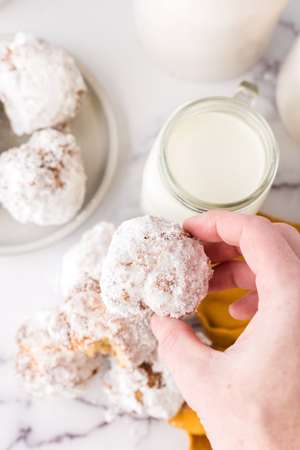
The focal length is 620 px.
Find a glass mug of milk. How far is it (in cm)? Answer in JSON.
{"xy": [210, 158], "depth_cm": 37.8}
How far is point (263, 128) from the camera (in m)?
0.37
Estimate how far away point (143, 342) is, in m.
0.40
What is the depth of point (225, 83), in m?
0.49
